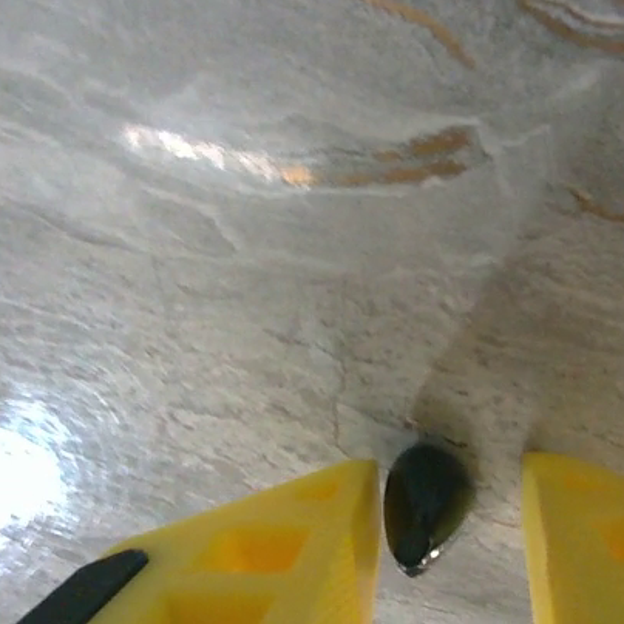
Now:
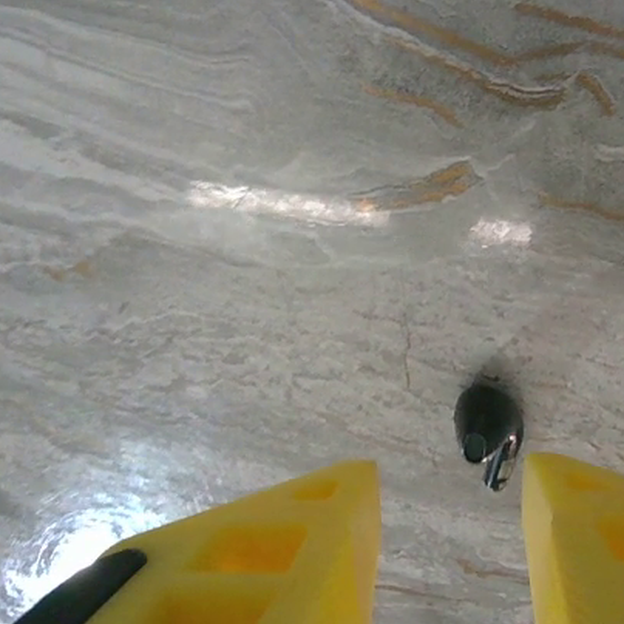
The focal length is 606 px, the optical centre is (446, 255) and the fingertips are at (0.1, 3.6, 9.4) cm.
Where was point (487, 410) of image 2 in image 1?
[445, 480]
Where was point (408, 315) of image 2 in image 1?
[347, 346]
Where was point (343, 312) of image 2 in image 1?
[249, 330]
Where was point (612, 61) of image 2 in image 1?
out of view
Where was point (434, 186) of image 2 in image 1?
[413, 159]
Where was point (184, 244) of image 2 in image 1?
[3, 199]
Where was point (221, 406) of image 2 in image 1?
[63, 433]
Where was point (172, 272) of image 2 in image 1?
out of view
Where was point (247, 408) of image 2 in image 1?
[102, 439]
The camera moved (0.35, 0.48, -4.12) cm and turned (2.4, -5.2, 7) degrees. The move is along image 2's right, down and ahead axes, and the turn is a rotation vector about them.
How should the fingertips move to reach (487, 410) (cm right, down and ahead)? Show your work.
In image 1: (445, 480)
Lens distortion: small
Without the rotation = (445, 480) rotated by (-2.4, 5.2, -7) degrees = (530, 506)
Shift in y = 506 − 410 = 96 px
Pixels from centre = 506 − 255 = 251 px
Depth = (focal length × move down − pixels from centre × move ahead) ÷ shift = (606 × 0.48 − 251 × (-4.12)) ÷ 96 = (290.88 − (-1034.12)) ÷ 96 = 1325 ÷ 96 = 13.8 cm
Right of the camera = (x − centre x) × depth ÷ focal length = (487 − 446) × 13.8 ÷ 606 = 0.9 cm
Down from the camera = (y − centre y) × depth ÷ focal length = (410 − 255) × 13.8 ÷ 606 = 3.5 cm
Offset = (right, down, depth) − fingertips = (0.9, 3.5, 13.8) − (0.1, 3.6, 9.4) = (0.8, -0.1, 4.4) cm
Would closing now pinch that exact spot? no
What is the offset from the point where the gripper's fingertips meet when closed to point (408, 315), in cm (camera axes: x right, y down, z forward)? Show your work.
In image 1: (347, 346)
Lens distortion: small
Without the rotation = (347, 346) rotated by (-2.4, 5.2, -7) degrees = (415, 379)
Shift in y = 379 − 315 = 64 px
Pixels from centre = 379 − 255 = 124 px
Depth = (focal length × move down − pixels from centre × move ahead) ÷ shift = (606 × 0.48 − 124 × (-4.12)) ÷ 64 = (290.88 − (-510.88)) ÷ 64 = 801.76 ÷ 64 = 12.5 cm
Right of the camera = (x − centre x) × depth ÷ focal length = (408 − 446) × 12.5 ÷ 606 = -0.8 cm
Down from the camera = (y − centre y) × depth ÷ focal length = (315 − 255) × 12.5 ÷ 606 = 1.2 cm
Offset = (right, down, depth) − fingertips = (-0.8, 1.2, 12.5) − (0.1, 3.6, 9.4) = (-0.9, -2.4, 3.1) cm
Would closing now pinch that exact spot? no
